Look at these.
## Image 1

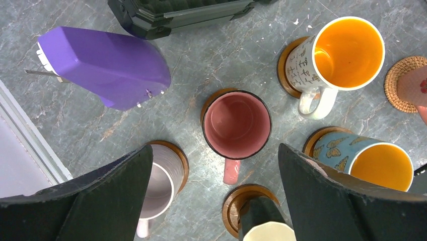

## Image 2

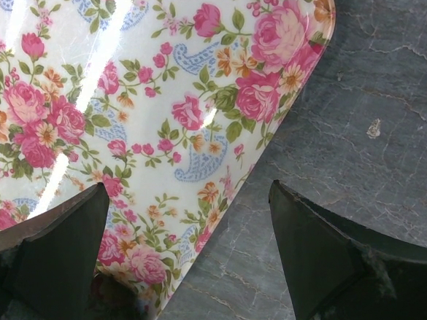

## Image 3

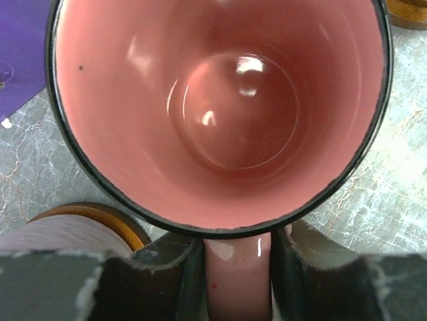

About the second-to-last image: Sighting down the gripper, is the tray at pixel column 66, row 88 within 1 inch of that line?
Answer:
no
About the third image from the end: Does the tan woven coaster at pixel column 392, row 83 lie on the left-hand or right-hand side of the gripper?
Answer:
right
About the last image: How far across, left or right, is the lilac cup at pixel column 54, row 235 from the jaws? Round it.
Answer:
left: 4 inches
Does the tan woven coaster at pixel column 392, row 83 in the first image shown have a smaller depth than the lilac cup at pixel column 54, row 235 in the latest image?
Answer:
no
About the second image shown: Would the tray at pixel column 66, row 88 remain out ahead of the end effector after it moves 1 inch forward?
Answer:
yes
